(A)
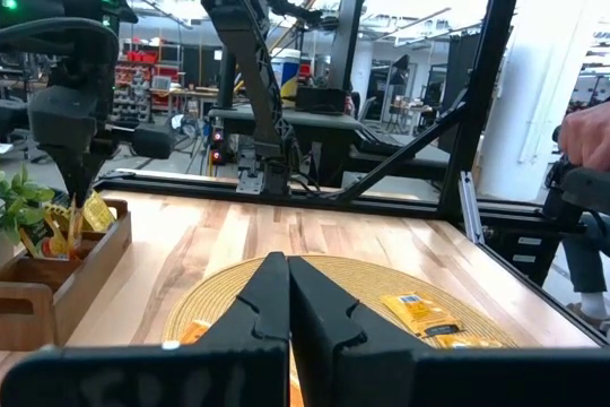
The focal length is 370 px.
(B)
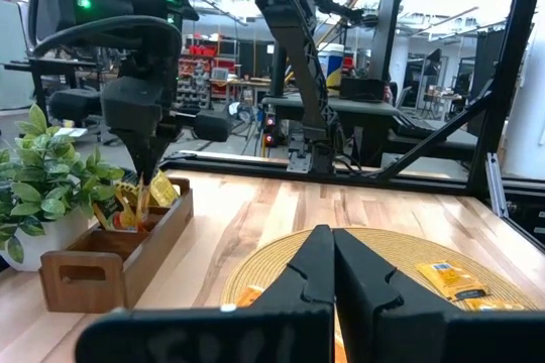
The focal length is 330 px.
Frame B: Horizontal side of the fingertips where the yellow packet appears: right
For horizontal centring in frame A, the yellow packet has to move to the left.
